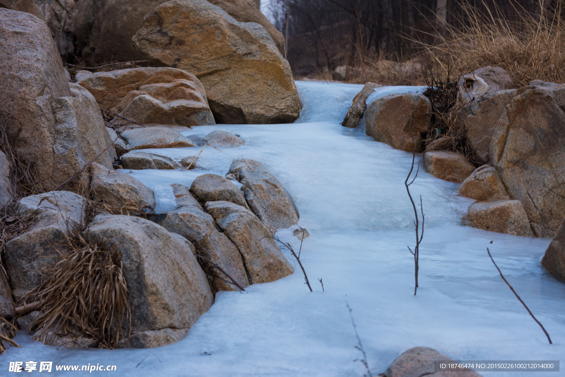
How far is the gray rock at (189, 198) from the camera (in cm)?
250.8
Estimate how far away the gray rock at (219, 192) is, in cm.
267.2
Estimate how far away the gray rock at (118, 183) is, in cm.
228.9
